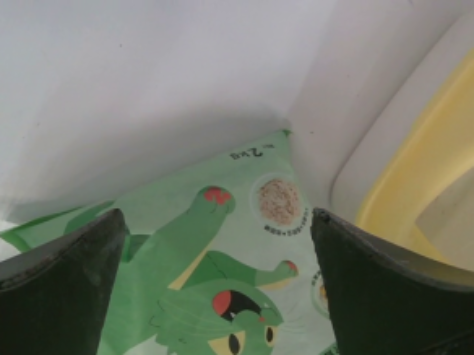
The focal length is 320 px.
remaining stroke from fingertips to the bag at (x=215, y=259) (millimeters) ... 10
